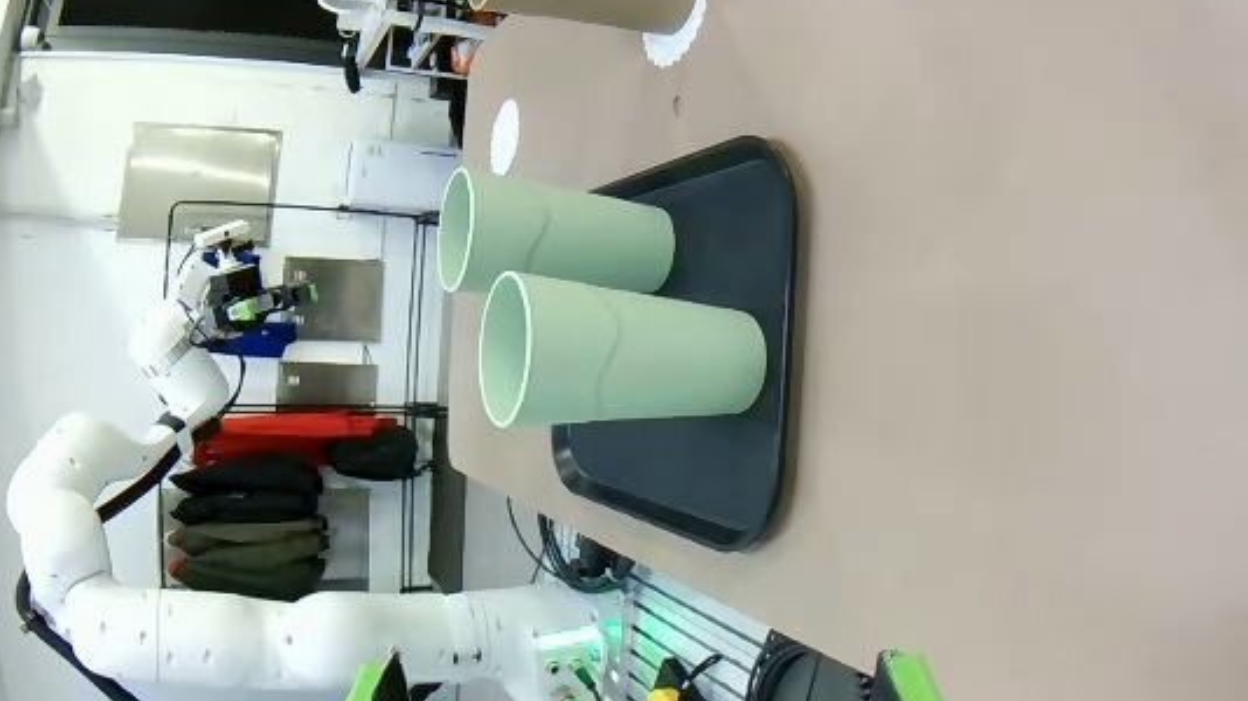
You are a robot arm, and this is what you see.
**Question:** How wide must the gripper open to fit around the green cup at pixel (573,351)?
**Answer:** The green cup at pixel (573,351) has a width of 7.0 cm.

**Question:** What's the biggest dimension of the green cup at pixel (573,351)?
**Answer:** The longest measurement of the green cup at pixel (573,351) is around 17.3 cm.

**Question:** How much distance separates the camera from the green cup at pixel (573,351)?
**Answer:** The range from the camera to the green cup at pixel (573,351) is 44.2 cm.

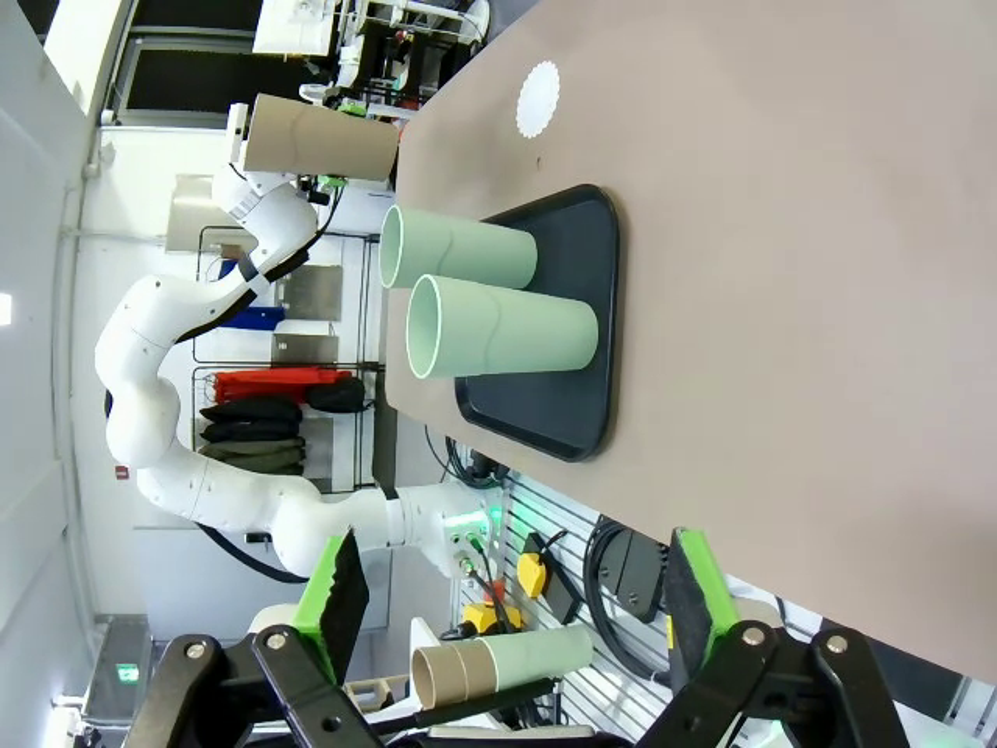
**Question:** How much distance separates the camera from the tray?
**Answer:** The range from the camera to the tray is 58.3 cm.

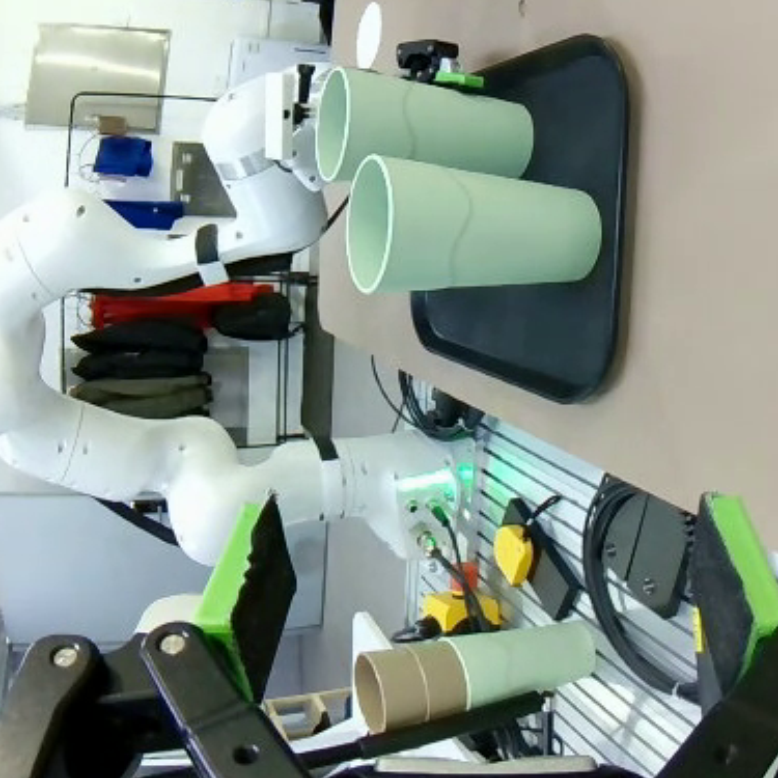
**Question:** How much distance separates the camera from the tray?
**Answer:** The range from the camera to the tray is 57.4 cm.

